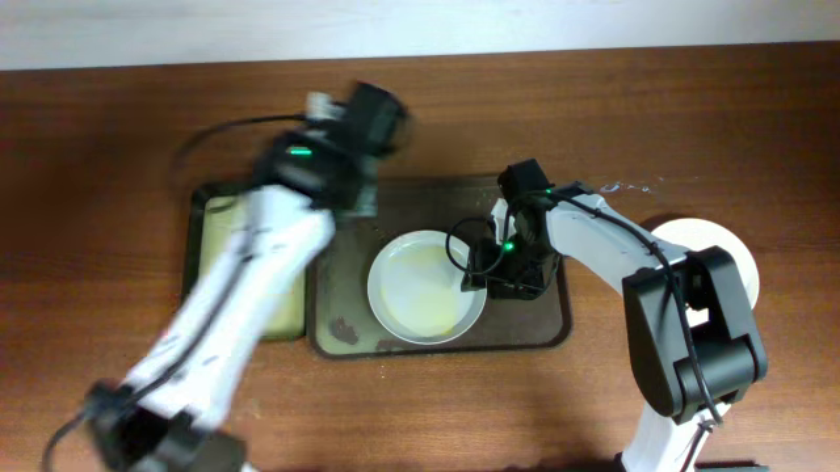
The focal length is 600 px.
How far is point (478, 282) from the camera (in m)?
0.84
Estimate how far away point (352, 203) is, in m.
0.51
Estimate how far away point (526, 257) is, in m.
0.79
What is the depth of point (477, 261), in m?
0.85
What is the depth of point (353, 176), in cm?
49.2
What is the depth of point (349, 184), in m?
0.49
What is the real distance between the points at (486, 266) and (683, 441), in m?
0.34
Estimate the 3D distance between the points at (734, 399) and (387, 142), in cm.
38.6
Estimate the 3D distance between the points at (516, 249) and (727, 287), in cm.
33.1
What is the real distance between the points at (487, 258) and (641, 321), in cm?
35.0
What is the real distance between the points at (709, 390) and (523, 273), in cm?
34.5
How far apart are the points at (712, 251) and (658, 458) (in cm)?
23.4
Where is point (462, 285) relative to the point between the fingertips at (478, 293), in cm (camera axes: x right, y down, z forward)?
-2.5, -1.3, -1.6
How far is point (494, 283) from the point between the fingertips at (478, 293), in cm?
8.4
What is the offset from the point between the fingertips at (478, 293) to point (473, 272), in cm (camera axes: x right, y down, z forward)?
-1.5, -3.7, -7.9
